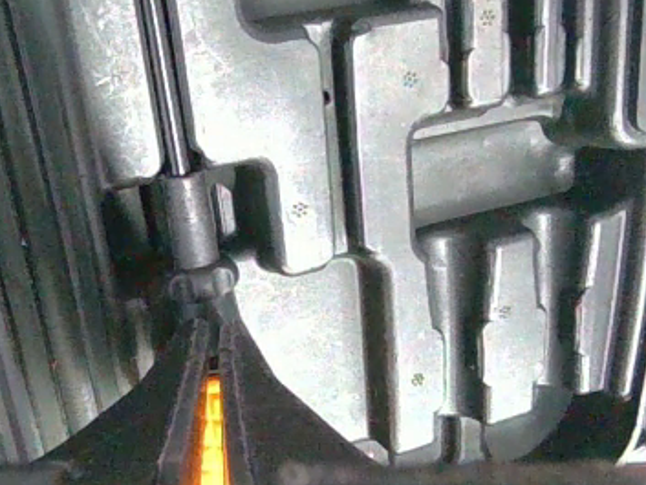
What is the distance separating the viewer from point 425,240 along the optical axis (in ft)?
0.597

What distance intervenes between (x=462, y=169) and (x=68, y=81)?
103mm

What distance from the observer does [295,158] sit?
0.153 m

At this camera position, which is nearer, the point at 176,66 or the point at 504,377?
the point at 176,66

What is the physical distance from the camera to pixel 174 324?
15.0 cm

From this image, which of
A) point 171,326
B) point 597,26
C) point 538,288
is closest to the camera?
point 171,326

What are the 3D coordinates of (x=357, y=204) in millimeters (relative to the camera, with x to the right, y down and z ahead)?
(8, -9, 164)

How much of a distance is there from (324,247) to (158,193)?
40 mm

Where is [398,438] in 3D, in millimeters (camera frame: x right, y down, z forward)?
(19, 51, 188)

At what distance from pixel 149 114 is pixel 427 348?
0.092 m

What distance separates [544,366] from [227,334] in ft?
0.362

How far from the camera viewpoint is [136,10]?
0.129m

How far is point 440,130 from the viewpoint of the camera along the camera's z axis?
0.179 meters

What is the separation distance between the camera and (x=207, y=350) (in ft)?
0.429

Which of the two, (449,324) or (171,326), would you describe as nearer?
(171,326)

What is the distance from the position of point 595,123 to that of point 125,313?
12.2 cm

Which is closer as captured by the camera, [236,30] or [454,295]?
[236,30]

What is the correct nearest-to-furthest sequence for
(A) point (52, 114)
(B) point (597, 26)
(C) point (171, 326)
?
(A) point (52, 114) < (C) point (171, 326) < (B) point (597, 26)

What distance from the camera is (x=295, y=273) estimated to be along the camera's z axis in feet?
0.534

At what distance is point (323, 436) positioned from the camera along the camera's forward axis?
0.290 ft

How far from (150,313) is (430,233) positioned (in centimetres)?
7.3

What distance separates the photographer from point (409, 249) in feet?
0.567

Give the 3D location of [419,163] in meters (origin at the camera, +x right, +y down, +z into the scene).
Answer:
(0.024, -0.020, 0.181)
